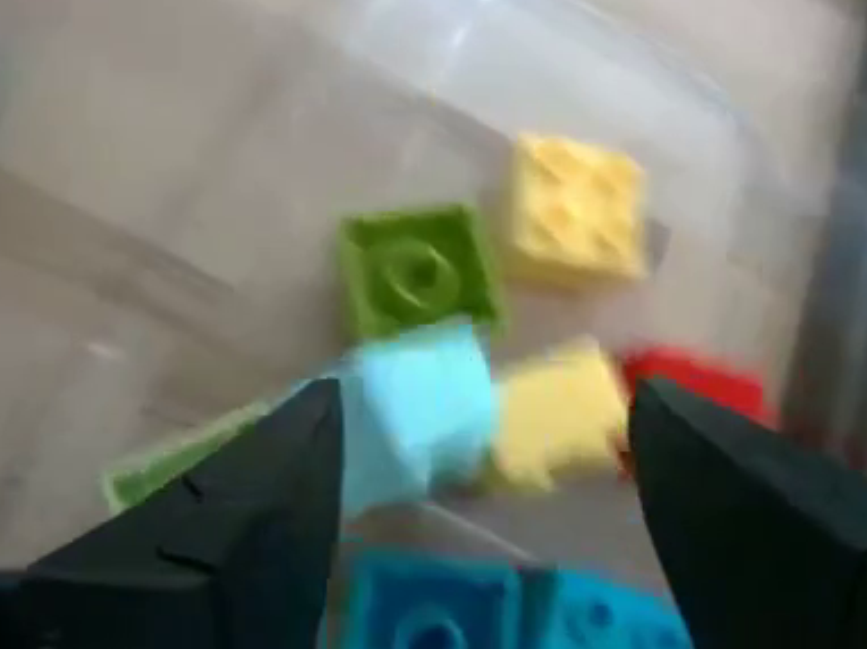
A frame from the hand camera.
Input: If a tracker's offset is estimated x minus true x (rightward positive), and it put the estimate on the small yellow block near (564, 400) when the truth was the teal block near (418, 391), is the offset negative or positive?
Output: positive
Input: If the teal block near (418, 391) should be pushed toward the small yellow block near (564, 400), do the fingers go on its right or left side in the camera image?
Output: left
